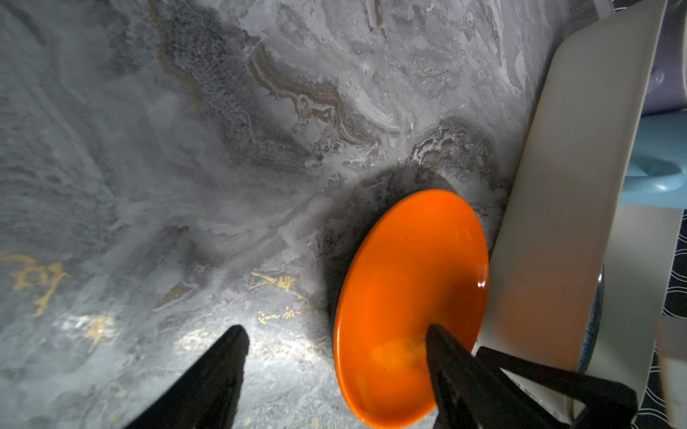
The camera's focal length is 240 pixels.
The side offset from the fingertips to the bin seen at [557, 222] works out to 181 millimeters right.
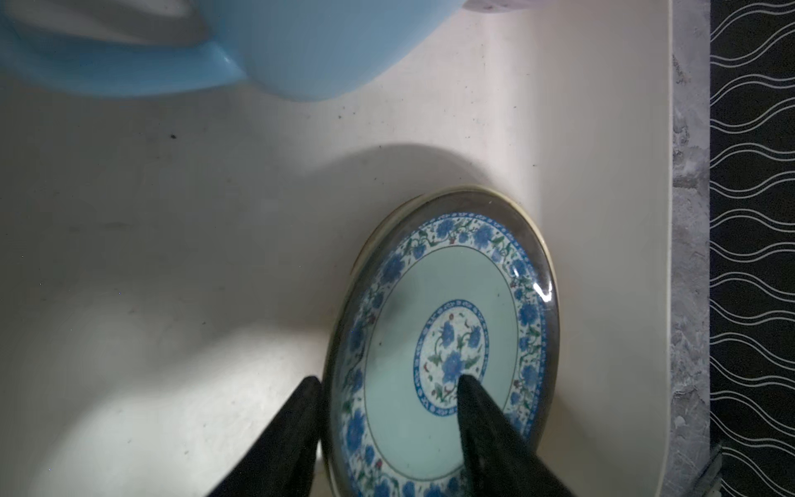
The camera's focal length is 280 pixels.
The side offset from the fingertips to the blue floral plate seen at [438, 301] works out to 24 millimeters right.
